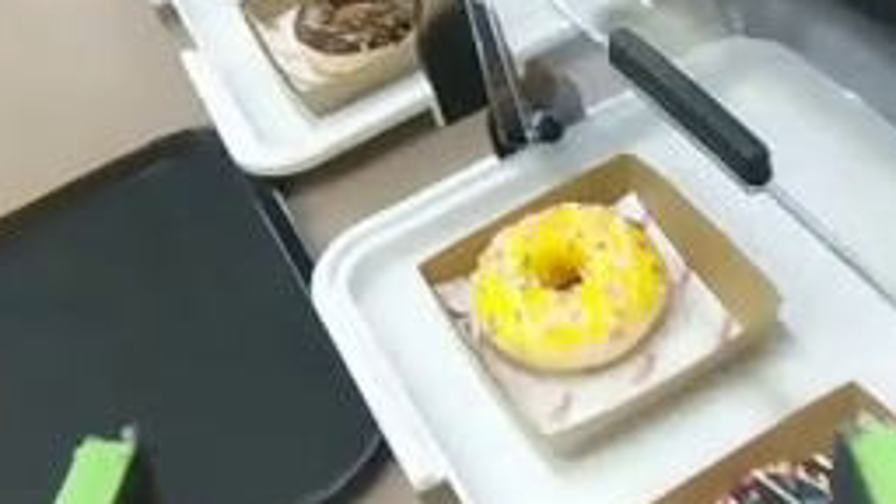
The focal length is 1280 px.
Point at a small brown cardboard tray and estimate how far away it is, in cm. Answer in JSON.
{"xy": [726, 306], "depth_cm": 55.0}
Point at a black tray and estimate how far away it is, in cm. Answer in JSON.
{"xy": [141, 295], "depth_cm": 75.9}
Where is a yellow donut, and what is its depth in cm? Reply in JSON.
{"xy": [568, 288], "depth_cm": 59.9}
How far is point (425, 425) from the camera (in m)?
0.561
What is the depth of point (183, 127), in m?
0.903
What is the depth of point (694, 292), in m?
0.567
